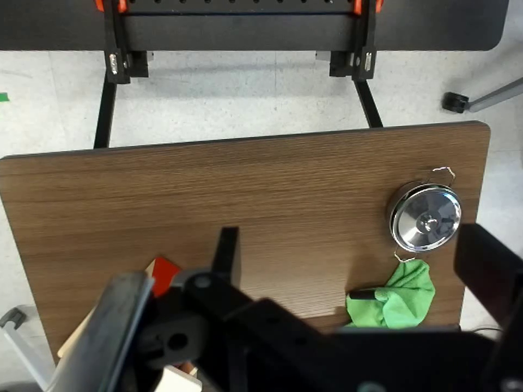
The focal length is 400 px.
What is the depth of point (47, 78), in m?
1.137
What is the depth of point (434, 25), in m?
0.509
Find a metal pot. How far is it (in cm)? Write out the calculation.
Pixel: (424, 207)
Edge pixels: (388, 221), (460, 206)
Apparent span = √((460 − 388)² + (221 − 206)²) = 74 px
Actual span ≈ 9.8 cm
Distance from the camera = focal length × actual span ÷ apparent span = 400 × 9.8 ÷ 74 = 53.0 cm
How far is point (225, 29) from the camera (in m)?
0.475
